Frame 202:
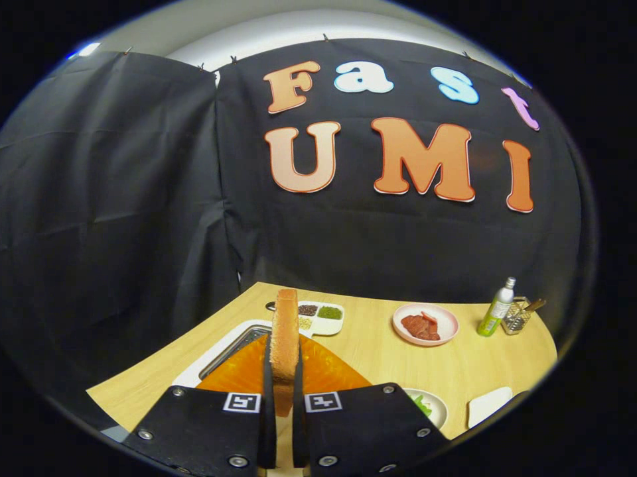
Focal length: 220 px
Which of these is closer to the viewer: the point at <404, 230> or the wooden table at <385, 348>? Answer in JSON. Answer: {"answer": "wooden table at <385, 348>"}
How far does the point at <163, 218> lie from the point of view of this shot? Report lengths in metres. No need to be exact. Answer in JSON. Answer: {"answer_m": 0.67}
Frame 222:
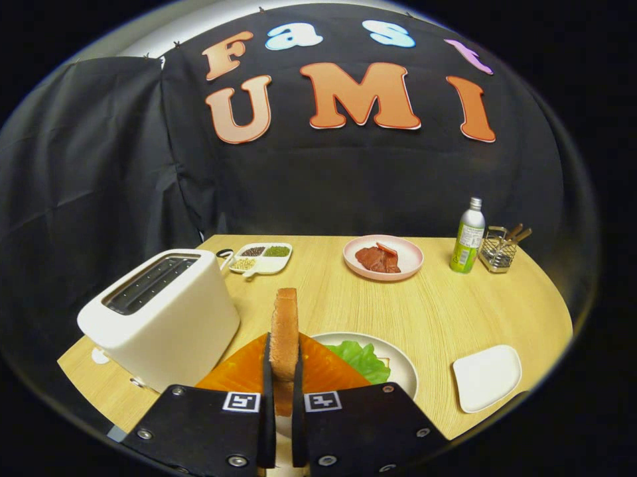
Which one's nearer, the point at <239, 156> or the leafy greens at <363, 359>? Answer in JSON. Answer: {"answer": "leafy greens at <363, 359>"}
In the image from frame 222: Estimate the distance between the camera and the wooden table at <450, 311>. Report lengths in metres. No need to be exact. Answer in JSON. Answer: {"answer_m": 0.34}
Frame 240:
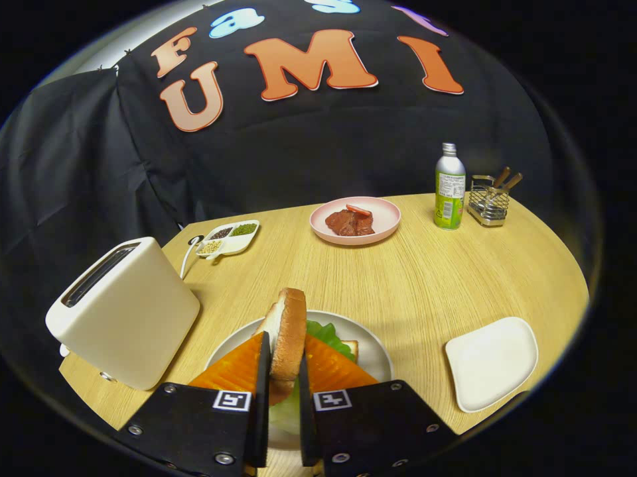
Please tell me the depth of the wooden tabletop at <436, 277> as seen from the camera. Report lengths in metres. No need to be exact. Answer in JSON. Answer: {"answer_m": 0.30}
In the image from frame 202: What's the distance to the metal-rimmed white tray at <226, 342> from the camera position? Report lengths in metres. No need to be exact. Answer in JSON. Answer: {"answer_m": 0.25}
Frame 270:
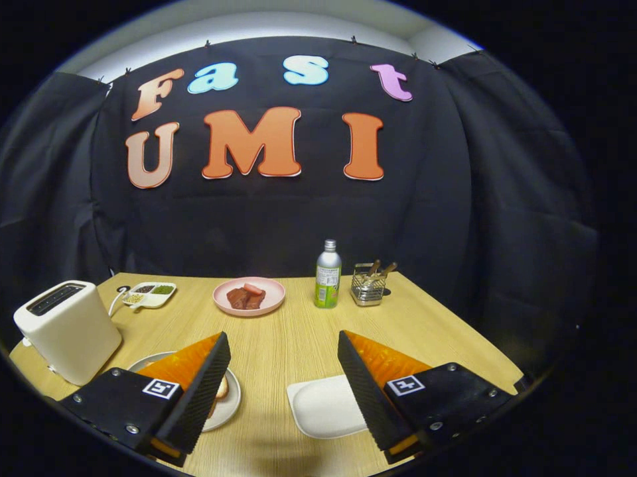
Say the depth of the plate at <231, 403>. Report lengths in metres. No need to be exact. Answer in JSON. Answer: {"answer_m": 0.20}
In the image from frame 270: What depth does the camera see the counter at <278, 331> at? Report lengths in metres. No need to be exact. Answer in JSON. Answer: {"answer_m": 0.42}
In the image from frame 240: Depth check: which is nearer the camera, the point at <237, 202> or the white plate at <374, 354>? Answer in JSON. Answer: {"answer": "white plate at <374, 354>"}
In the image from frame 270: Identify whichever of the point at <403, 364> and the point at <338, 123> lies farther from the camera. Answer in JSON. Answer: {"answer": "point at <338, 123>"}
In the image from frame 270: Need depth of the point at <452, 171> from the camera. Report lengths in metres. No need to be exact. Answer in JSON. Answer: {"answer_m": 0.72}
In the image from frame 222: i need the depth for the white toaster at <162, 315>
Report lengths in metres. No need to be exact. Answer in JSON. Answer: {"answer_m": 0.15}
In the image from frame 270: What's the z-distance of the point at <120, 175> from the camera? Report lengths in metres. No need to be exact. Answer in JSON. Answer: {"answer_m": 0.65}
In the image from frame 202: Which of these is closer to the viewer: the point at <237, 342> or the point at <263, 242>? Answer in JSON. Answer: {"answer": "point at <237, 342>"}
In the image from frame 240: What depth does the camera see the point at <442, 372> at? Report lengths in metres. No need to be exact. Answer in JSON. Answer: {"answer_m": 0.16}
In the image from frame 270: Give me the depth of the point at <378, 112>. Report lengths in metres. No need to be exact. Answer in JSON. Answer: {"answer_m": 0.69}
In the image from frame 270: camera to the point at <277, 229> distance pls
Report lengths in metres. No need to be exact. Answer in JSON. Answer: {"answer_m": 0.78}
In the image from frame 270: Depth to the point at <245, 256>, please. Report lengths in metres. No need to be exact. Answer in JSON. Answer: {"answer_m": 0.79}
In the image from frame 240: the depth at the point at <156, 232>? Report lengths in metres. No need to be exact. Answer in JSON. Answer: {"answer_m": 0.81}
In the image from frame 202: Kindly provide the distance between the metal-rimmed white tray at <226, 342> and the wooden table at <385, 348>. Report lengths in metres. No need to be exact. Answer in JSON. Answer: {"answer_m": 0.37}
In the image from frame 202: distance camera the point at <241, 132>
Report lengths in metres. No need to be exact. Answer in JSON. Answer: {"answer_m": 0.88}
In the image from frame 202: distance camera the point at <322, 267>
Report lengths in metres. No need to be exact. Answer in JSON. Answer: {"answer_m": 0.87}
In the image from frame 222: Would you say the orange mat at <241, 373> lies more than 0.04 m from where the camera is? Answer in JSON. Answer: {"answer": true}
